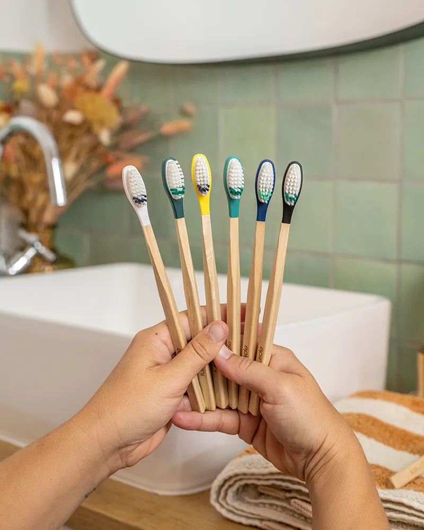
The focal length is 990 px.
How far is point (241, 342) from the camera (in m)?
0.82
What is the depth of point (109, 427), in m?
0.75
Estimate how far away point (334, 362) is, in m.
1.03
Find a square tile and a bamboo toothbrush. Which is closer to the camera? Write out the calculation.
Square tile: pixel (368, 141), depth ≈ 123.0 cm
Bamboo toothbrush: pixel (278, 272), depth ≈ 76.2 cm
Depths: 76.2 < 123.0
Answer: bamboo toothbrush
